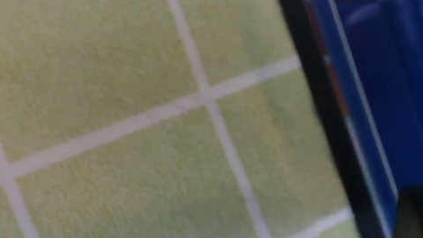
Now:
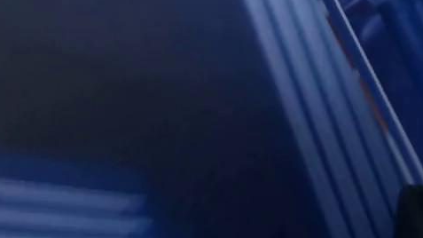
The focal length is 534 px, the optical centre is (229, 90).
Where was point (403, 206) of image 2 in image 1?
on the gripper
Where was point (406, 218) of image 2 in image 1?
on the gripper
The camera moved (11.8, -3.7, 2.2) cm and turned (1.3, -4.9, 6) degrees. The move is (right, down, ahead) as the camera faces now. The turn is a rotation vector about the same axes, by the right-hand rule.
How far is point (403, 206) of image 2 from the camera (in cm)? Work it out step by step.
In image 1: it moves with the camera, so can't triangulate
Estimated depth ≈ 10.9 cm
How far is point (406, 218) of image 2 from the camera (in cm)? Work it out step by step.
In image 1: it moves with the camera, so can't triangulate
Estimated depth ≈ 10.5 cm
